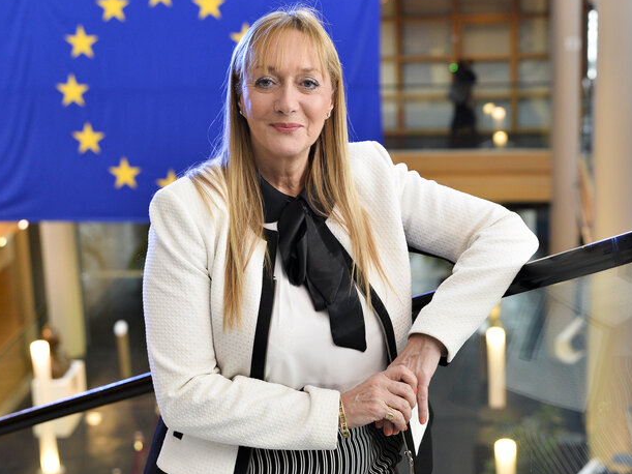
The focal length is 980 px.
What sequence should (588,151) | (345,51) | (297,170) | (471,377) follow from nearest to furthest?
(297,170) < (471,377) < (345,51) < (588,151)

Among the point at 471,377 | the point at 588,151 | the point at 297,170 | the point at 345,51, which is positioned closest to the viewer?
the point at 297,170

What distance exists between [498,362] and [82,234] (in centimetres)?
1211

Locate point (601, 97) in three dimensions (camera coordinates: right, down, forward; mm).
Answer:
(2094, -1021, 7116)

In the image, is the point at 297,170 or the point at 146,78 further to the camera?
the point at 146,78

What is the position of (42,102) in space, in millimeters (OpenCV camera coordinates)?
(-1907, -935, 6847)

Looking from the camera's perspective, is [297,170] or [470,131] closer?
[297,170]

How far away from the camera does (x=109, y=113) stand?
6839 mm

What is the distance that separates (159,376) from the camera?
1657 mm

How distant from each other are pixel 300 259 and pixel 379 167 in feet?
0.89

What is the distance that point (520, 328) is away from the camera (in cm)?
216

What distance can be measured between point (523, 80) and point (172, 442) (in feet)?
40.9

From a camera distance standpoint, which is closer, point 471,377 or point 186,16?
point 471,377

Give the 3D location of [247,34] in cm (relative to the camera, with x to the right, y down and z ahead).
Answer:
(-12, -35, 171)

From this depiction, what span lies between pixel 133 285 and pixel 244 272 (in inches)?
475

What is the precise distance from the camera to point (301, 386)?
174 centimetres

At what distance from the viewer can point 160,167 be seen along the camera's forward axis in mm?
6880

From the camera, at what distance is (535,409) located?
217 centimetres

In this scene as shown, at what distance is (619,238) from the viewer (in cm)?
185

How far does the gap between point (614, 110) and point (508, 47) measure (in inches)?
373

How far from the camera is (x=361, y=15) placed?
6.11 metres

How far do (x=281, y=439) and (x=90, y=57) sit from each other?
5.52 meters

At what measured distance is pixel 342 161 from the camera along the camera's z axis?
1816 mm
